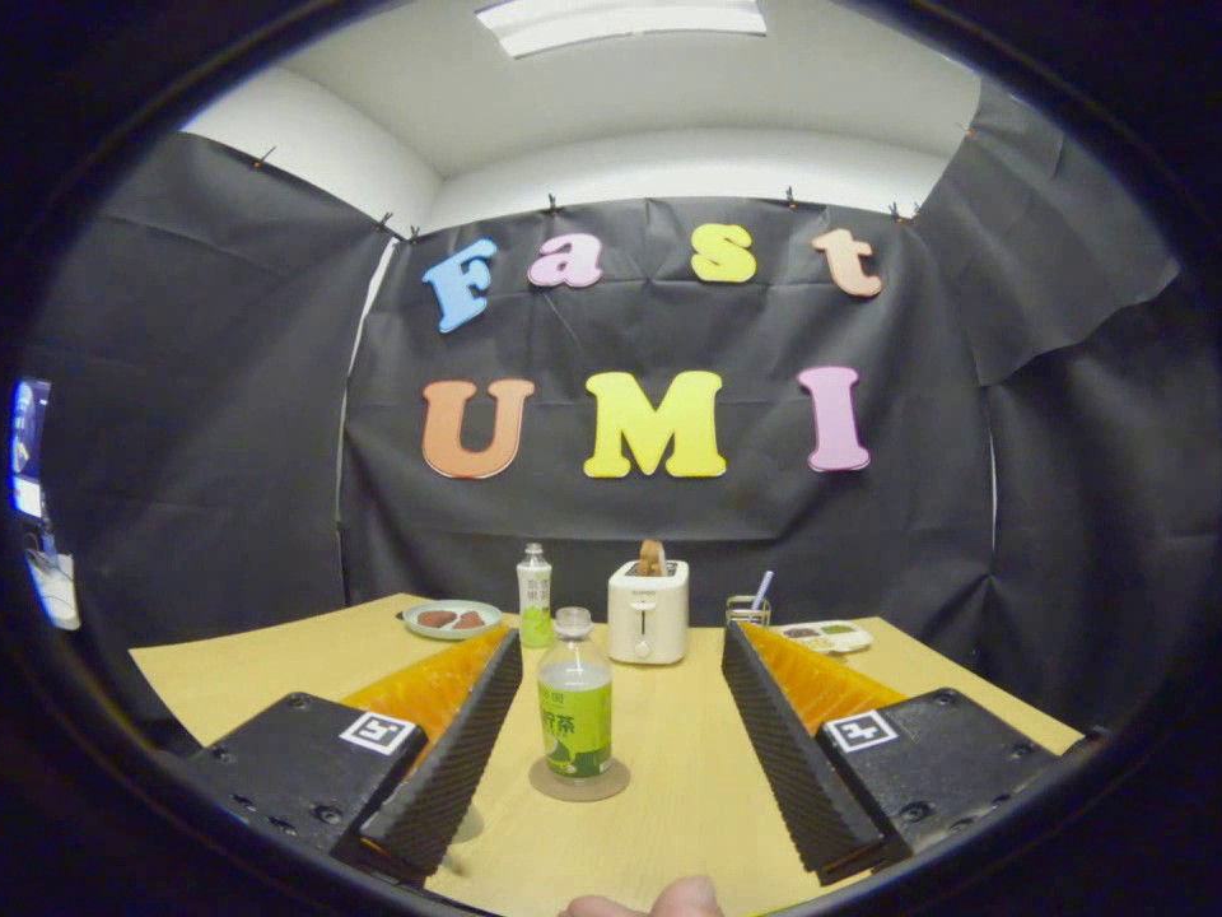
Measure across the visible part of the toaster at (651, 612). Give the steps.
Physical span ≈ 12.5 cm
Opposite edges: (607, 612), (688, 612)
Span in pixels = 688 - 607 = 81 px
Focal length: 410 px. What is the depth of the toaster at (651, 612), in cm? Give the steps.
Depth = focal length * physical span / span in pixels = 410 * 12.5 / 81 = 63.3 cm
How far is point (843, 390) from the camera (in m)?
0.838
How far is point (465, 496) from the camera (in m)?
0.979
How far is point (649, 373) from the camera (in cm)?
96.1
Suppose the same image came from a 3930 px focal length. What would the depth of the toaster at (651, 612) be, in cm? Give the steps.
Depth = focal length * physical span / span in pixels = 3930 * 12.5 / 81 = 606.5 cm
